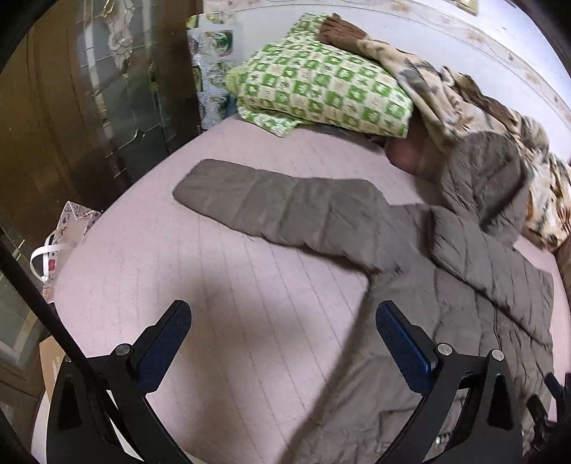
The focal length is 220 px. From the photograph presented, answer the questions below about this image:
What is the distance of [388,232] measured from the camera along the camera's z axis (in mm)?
264

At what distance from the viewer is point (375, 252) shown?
244mm

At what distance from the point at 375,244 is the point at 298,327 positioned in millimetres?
134

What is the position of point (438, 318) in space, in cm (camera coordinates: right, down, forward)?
(19.6, 10.3, 21.4)

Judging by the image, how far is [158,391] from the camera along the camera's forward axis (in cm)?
17.6

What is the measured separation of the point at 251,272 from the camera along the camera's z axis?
11.34 inches

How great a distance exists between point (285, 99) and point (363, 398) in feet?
2.021

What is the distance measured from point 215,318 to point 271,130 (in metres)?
0.500

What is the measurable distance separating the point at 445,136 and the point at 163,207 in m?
0.643

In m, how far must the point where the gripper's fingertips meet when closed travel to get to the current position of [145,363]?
0.089

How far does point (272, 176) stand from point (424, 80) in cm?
45.9

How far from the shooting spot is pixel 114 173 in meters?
0.620

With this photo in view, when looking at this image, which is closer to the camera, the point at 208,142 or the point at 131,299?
the point at 131,299

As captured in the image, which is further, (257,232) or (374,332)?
(257,232)

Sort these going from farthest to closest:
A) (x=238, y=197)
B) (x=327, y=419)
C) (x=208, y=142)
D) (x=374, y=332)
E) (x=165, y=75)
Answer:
(x=165, y=75)
(x=208, y=142)
(x=238, y=197)
(x=374, y=332)
(x=327, y=419)

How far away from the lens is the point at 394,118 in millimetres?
400

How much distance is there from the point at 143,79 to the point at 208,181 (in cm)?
65.9

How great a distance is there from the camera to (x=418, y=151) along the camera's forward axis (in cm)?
49.1

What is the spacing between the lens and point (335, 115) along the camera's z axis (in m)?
0.475

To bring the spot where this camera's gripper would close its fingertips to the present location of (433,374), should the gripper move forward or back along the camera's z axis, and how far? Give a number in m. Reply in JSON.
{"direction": "back", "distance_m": 0.079}

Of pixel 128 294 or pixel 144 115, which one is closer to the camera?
pixel 128 294

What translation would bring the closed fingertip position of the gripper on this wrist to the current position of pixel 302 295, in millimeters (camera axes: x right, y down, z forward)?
(23, 38, 140)

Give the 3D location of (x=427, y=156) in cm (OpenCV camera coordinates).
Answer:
(39.4, -22.4, 48.3)

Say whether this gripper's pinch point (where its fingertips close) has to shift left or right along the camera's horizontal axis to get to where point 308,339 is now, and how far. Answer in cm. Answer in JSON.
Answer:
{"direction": "right", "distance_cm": 2.8}

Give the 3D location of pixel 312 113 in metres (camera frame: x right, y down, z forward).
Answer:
(0.073, -0.321, 0.500)

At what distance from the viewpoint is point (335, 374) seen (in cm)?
20.5

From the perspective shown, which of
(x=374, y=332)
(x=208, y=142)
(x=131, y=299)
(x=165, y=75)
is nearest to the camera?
(x=374, y=332)
